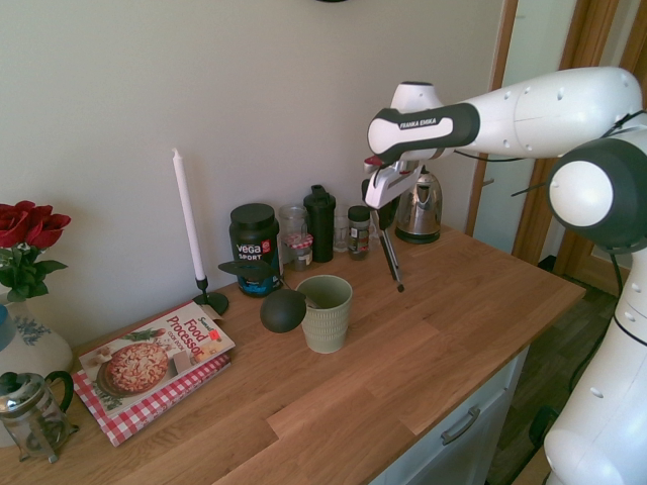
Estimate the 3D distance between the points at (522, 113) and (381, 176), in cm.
36.1
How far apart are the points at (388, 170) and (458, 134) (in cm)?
28.7
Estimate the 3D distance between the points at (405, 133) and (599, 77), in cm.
28.5
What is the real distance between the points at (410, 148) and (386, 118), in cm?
8.1
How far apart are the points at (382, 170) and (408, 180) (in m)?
0.136
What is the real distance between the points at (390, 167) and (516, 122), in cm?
36.3
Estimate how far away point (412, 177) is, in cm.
96.1
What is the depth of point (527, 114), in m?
0.504
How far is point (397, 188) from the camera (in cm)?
91.3
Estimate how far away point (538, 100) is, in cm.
49.1
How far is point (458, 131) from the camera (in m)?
0.582
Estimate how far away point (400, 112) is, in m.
0.723
